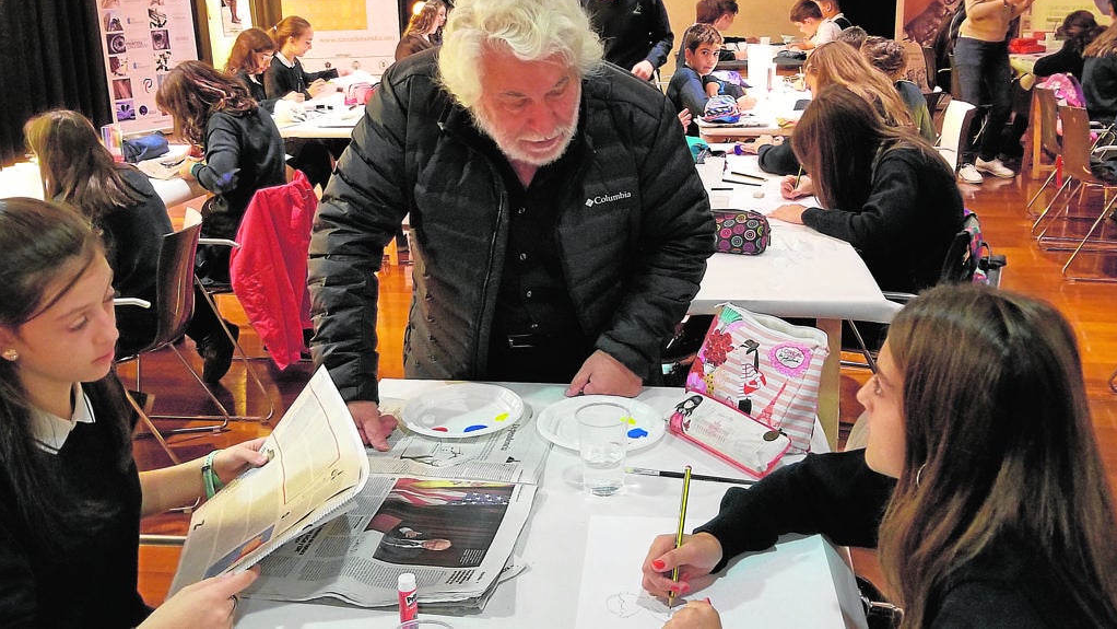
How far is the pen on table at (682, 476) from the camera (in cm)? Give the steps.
Opposite edges: (627, 469), (754, 482)
Actual span: about 20.0 cm
Span in the image = sqrt((754 - 627)^2 + (482 - 469)^2) = 128 px
Focal length: about 980 px
Depth = focal length * actual span / span in the image = 980 * 20.0 / 128 = 153.1 cm
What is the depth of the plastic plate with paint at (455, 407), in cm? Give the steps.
Opposite edges: (399, 410), (526, 410)
Actual span: about 22.6 cm
Span in the image = 526 - 399 = 127 px
Depth = focal length * actual span / span in the image = 980 * 22.6 / 127 = 174.4 cm
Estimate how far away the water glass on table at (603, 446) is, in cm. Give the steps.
Opposite edges: (603, 397), (603, 495)
Actual span: about 15.7 cm
Span in the image = 495 - 397 = 98 px
Depth = focal length * actual span / span in the image = 980 * 15.7 / 98 = 157.0 cm
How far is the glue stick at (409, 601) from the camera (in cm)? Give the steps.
Opposite edges: (406, 573), (409, 628)
Actual span: about 6.7 cm
Span in the image = sqrt((409 - 406)^2 + (628 - 573)^2) = 55 px
Depth = focal length * actual span / span in the image = 980 * 6.7 / 55 = 119.4 cm
